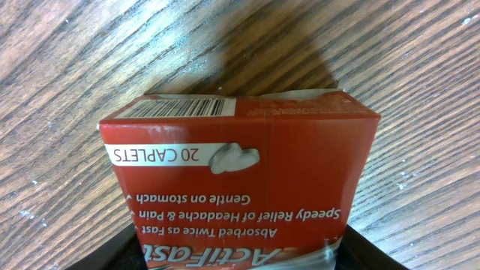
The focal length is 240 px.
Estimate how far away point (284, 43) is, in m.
0.08
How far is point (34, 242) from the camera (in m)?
0.12
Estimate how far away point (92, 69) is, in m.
0.08
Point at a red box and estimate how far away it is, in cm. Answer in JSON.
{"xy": [238, 167], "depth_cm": 5.9}
